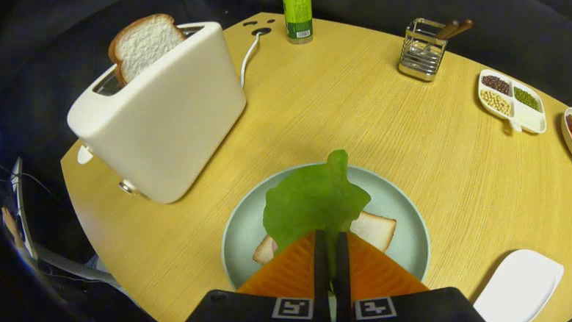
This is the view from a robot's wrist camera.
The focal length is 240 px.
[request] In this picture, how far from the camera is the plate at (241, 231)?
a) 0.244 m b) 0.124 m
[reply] a)
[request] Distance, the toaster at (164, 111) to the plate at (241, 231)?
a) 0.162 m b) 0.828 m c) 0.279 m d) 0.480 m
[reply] a)
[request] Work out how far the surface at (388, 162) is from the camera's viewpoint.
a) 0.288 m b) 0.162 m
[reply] a)
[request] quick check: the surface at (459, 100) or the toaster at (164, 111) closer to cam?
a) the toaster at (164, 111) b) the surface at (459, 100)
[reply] a)
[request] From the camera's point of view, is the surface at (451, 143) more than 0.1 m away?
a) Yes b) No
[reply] a)
